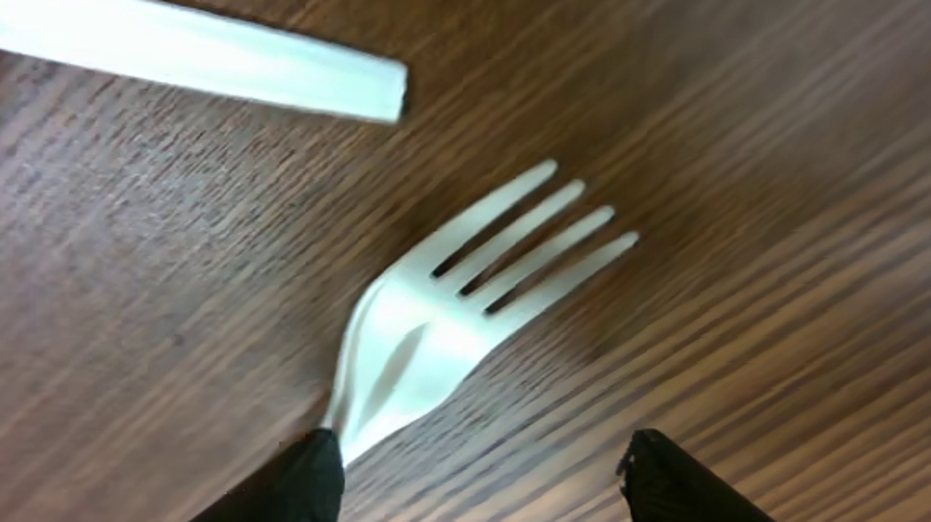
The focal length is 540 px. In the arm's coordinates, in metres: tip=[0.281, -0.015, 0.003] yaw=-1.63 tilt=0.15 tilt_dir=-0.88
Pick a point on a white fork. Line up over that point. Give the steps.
White fork: at (458, 315)
Spot straight below the gripper: (476, 402)
Offset right in the picture ≈ -0.003 m
Offset up in the picture ≈ 0.021 m
Picture right, in the arm's axes = (cos(yaw), sin(yaw)) = (cos(-1.63), sin(-1.63)) = (-0.059, -0.998)
Picture up, in the arm's axes = (-sin(yaw), cos(yaw)) = (0.998, -0.059)
Move = offset right · picture right + offset up · picture up = -0.003 · (-0.059, -0.998) + 0.021 · (0.998, -0.059) = (0.021, 0.002) m
Goal = tip + move = (0.281, -0.015) + (0.021, 0.002) = (0.302, -0.013) m
Length of the move = √(0.021² + 0.002²) = 0.021 m
Already lined up (within 0.02 m)? 0.021 ≥ 0.02, so no
